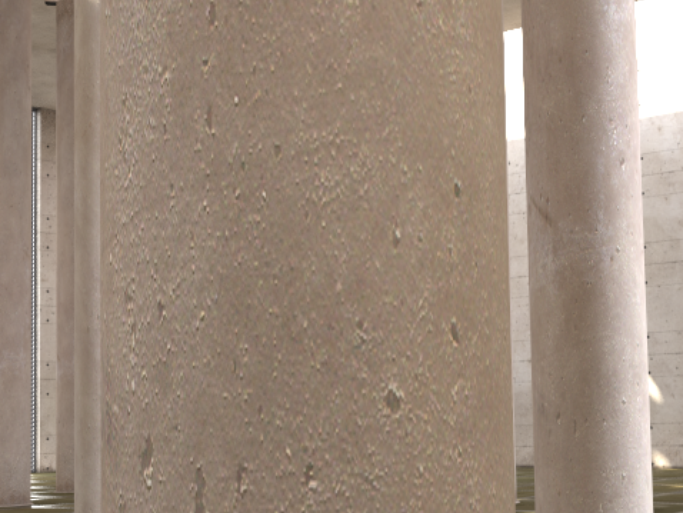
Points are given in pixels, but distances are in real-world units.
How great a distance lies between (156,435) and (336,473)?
1.08 ft

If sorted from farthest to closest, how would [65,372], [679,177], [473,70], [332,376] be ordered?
1. [679,177]
2. [65,372]
3. [473,70]
4. [332,376]

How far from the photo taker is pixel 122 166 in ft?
7.71

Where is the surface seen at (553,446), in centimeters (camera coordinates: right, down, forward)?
(140, 125, 823)

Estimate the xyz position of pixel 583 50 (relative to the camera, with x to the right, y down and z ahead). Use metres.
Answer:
(1.62, -1.38, 8.40)

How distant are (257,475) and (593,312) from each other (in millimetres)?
6318

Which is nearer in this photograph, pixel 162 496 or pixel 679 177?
pixel 162 496

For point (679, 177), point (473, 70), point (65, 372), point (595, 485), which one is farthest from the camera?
point (679, 177)

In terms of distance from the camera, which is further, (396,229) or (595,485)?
(595,485)

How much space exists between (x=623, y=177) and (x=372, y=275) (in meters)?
6.46

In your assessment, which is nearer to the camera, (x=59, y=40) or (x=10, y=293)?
(x=10, y=293)

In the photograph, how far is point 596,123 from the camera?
8.34 meters

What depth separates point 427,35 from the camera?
2.28m

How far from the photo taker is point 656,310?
28830 mm

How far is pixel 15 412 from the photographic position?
75.4ft

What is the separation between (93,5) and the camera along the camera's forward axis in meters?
14.6

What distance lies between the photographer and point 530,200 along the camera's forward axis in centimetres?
858

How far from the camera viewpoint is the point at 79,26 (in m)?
14.7

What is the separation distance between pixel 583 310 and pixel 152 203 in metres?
6.24

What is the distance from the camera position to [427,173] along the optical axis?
225 centimetres

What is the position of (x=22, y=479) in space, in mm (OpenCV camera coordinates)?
(-5570, 3931, 22930)

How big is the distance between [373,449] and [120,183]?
2.21 ft

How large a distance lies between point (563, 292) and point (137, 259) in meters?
6.26
